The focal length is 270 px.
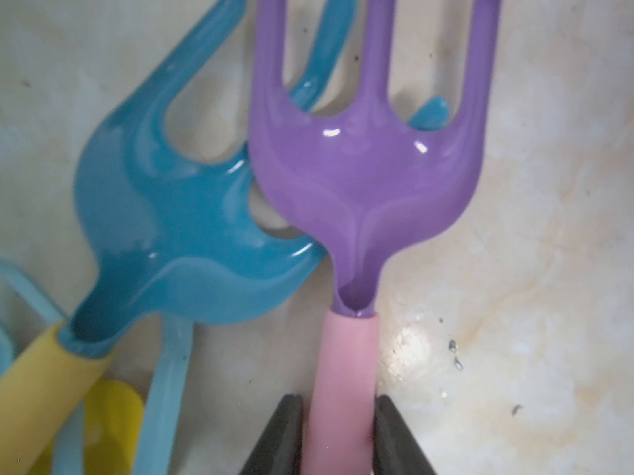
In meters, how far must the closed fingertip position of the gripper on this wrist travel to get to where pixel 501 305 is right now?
0.071

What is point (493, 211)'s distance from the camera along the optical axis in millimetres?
93

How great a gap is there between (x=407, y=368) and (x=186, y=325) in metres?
0.076

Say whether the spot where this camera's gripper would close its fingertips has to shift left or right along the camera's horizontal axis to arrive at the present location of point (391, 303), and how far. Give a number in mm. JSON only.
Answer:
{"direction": "right", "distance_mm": 23}

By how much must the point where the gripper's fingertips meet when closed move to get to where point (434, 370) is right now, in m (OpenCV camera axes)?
(0.039, -0.009, 0.000)

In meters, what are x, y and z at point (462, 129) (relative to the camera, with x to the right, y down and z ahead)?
(0.046, -0.032, 0.084)

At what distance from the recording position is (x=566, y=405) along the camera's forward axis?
0.097 metres

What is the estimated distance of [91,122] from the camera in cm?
8.4

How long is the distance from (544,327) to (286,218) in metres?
0.103

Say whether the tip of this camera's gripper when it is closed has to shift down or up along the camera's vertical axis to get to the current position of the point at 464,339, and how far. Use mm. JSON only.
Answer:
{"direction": "up", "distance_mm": 20}

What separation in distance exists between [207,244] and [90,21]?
71 mm

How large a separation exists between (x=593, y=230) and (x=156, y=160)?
0.152m

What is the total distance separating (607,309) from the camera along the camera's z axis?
0.097 metres

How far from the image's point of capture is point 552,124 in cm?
9.3

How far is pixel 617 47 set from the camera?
0.094 m

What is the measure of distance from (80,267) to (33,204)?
0.072 feet

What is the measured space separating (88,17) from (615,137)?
7.02 inches

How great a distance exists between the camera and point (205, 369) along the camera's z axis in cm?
8.7

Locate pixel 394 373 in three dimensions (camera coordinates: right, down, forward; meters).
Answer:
(0.028, 0.045, 0.092)

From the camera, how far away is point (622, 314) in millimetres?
98

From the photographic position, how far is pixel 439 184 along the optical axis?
0.082m

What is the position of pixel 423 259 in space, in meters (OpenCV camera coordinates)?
(0.037, 0.007, 0.092)
